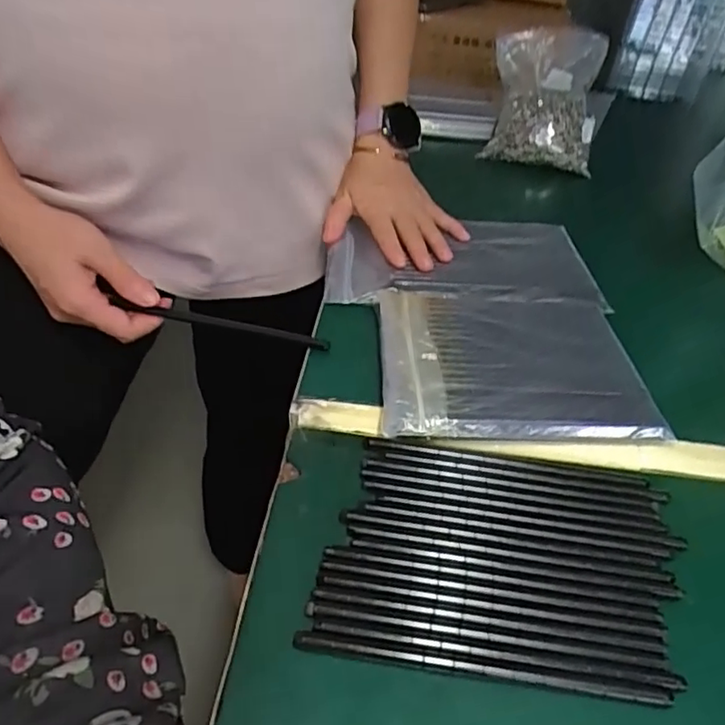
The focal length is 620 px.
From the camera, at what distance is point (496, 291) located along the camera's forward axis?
0.513m

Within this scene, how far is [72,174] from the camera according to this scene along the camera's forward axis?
18.27 inches

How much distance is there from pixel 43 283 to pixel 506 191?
0.579 meters

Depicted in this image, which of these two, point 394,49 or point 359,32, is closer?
point 359,32

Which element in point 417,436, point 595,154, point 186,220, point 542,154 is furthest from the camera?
point 595,154

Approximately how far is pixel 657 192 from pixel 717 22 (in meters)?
0.379

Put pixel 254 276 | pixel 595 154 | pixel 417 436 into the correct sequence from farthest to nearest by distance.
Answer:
pixel 595 154 > pixel 254 276 > pixel 417 436

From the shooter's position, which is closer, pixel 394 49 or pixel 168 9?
pixel 168 9

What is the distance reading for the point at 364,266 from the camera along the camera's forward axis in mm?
548

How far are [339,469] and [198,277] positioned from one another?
24.7 cm

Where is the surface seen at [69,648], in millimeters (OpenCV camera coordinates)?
(-106, 103, 227)

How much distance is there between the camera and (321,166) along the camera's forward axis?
54.8 centimetres

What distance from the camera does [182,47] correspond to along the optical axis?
435 millimetres

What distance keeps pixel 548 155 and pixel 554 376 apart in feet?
1.543

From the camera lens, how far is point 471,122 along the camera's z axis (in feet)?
2.924

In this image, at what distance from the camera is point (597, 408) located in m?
0.412

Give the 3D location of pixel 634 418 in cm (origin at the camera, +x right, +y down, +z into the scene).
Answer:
(18.1, 3.7, 40.7)

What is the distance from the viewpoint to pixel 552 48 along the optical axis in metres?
0.834

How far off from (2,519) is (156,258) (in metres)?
0.310

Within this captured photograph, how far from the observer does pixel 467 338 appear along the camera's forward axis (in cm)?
45.5

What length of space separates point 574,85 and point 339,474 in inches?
25.90

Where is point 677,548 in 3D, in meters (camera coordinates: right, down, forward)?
(0.179, 0.105, 0.347)

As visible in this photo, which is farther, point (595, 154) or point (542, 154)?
point (595, 154)
